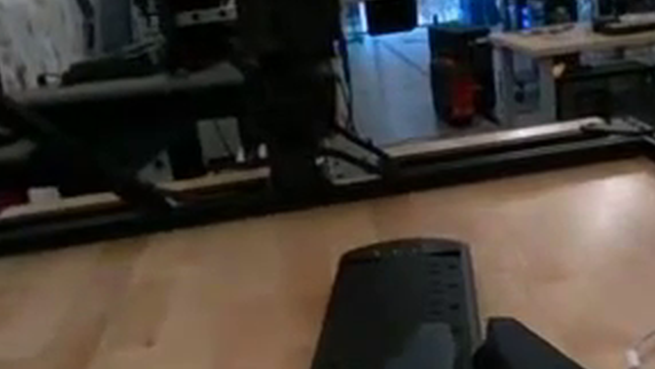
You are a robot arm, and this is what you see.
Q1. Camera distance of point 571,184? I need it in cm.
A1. around 71.2 centimeters

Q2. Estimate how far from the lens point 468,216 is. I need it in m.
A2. around 0.664 meters

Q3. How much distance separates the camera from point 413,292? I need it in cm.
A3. around 47.5 centimeters

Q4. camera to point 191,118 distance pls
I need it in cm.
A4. around 112.8 centimeters

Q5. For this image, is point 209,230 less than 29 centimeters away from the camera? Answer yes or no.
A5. no

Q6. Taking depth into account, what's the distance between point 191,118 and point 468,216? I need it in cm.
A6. around 58.2 centimeters

